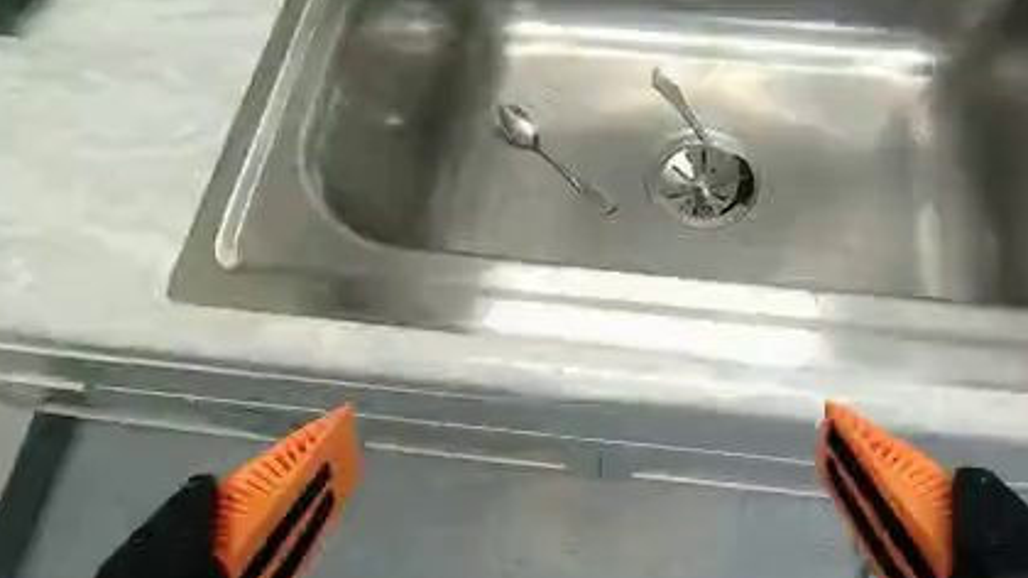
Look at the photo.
Operator: Should a planner that only sees the left half of the picture be able to grasp the drain? Return JSON.
Robot: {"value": "no"}
Operator: Poking the drain so it moves toward the image's vertical centre line: left or right side? Return JSON.
Robot: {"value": "right"}
